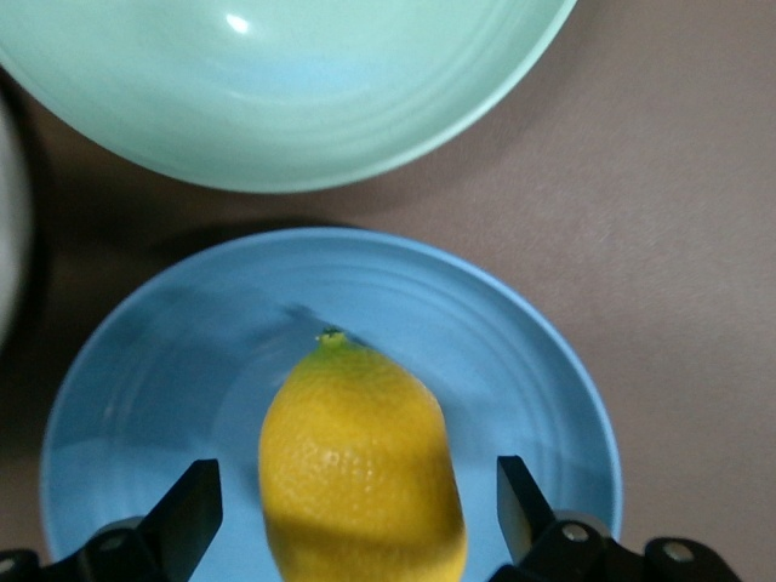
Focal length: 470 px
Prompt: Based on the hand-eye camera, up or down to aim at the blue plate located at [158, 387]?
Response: The answer is up.

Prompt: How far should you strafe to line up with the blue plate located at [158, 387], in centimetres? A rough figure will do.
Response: About 7 cm to the left.

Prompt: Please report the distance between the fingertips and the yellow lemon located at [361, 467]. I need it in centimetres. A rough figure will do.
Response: 4 cm.

